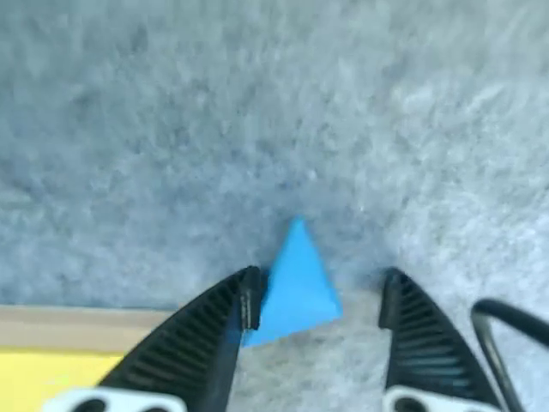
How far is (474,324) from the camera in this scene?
4.94 inches

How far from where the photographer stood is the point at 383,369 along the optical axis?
0.135 metres

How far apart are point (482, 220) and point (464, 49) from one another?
4.7 centimetres

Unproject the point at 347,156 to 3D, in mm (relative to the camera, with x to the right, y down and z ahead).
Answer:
(17, -14, 105)

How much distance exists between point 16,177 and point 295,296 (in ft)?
0.286

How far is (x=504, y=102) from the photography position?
9.8cm

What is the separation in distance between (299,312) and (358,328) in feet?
0.078

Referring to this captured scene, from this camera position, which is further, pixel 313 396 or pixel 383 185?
pixel 313 396

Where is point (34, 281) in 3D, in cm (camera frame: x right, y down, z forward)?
(-8.0, 2.4, 12.4)

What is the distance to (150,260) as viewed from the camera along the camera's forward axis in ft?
0.394

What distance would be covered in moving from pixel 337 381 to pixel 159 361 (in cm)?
7.6

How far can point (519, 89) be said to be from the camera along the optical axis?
0.097 m

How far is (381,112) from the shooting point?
0.329 feet

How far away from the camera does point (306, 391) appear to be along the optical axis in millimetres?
140

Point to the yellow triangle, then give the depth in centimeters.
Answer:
(51, 378), 12.7 centimeters

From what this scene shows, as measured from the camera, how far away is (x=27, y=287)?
12.5cm

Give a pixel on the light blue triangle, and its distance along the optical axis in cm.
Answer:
(296, 284), 11.5 cm

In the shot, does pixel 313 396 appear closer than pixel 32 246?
No

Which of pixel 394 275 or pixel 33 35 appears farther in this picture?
pixel 394 275
